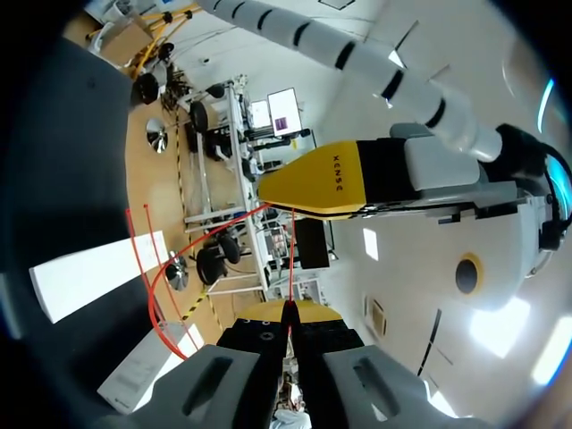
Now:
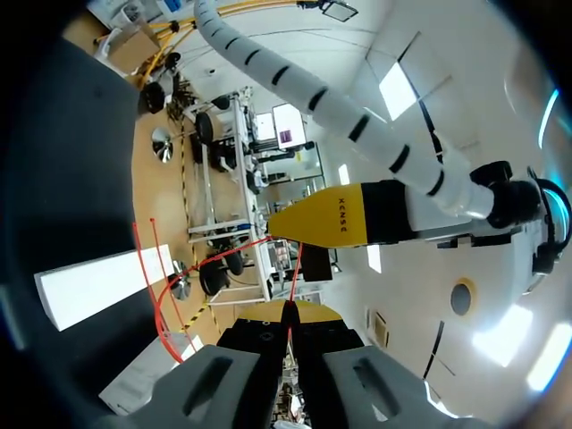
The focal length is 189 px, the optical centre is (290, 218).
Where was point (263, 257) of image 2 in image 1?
[259, 244]
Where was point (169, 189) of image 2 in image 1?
[164, 179]
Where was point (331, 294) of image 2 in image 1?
[328, 282]
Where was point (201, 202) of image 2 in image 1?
[197, 191]
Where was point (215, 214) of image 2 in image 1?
[212, 203]
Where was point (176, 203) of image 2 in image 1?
[172, 193]
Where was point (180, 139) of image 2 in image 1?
[174, 129]
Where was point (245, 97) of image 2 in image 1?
[240, 86]
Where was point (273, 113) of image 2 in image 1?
[268, 101]
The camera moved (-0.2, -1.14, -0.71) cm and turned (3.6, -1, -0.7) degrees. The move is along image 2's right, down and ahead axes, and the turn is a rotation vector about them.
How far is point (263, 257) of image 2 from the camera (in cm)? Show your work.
Same point in image 1: (259, 244)
Lens distortion: small
Without the rotation = (259, 244) rotated by (-3.6, 1, 0.7) degrees = (262, 256)
Disparity in x = 262 - 263 = -1 px, too small to triangulate
Depth ≈ 192.7 cm
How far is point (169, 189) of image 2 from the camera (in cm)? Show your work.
Same point in image 1: (164, 179)
Lens distortion: too large to triangulate
Depth ≈ 155.1 cm
